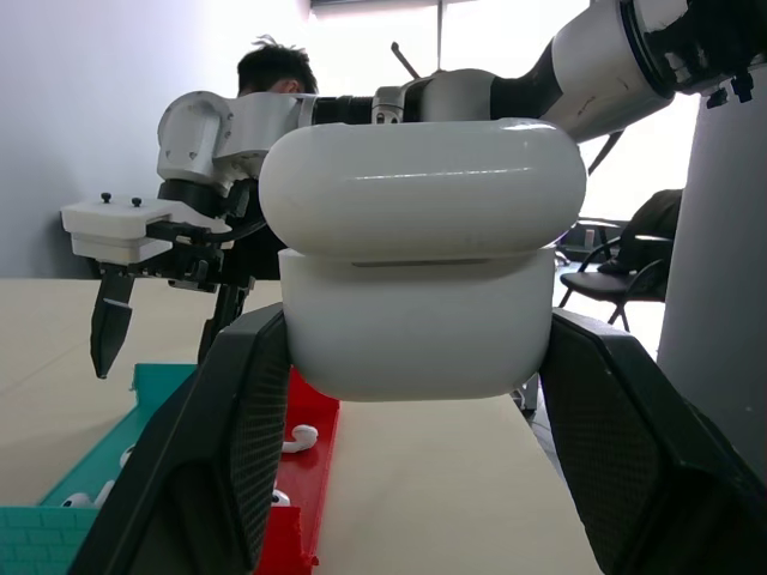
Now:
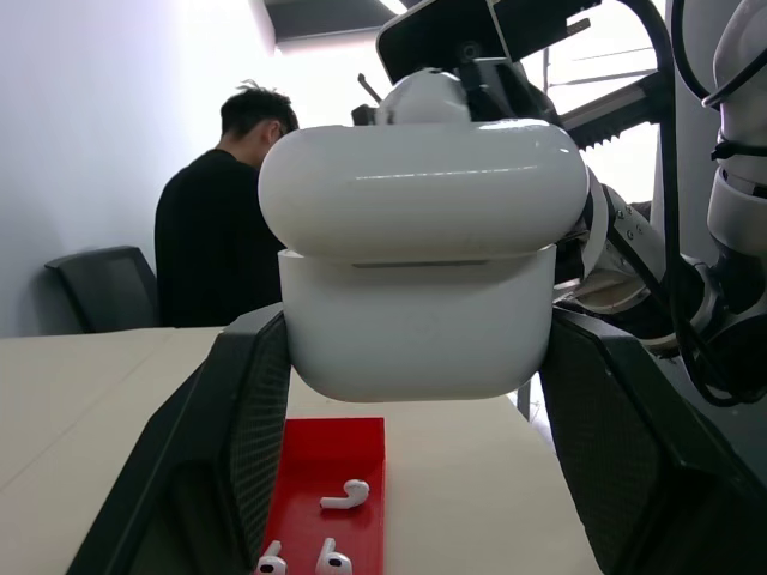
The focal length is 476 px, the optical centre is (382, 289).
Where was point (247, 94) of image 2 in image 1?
[264, 50]
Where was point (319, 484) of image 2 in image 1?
hidden
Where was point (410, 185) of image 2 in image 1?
moved
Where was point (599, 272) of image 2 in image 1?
hidden
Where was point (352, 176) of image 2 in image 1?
moved
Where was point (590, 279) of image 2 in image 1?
hidden
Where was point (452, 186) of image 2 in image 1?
moved
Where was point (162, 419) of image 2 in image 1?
on the gripper
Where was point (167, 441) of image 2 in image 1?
on the gripper
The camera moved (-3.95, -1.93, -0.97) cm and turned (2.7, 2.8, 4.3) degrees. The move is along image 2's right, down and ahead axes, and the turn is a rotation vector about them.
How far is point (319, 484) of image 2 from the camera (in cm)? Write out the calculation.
In image 1: hidden, so can't triangulate
Estimated depth ≈ 32.8 cm
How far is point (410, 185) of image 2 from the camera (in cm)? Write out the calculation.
In image 1: it moved, so can't triangulate
Estimated depth ≈ 7.0 cm
